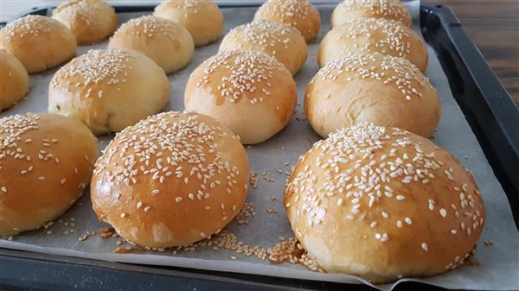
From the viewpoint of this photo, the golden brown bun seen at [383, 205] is 313 mm away.
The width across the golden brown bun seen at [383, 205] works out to 92 mm.
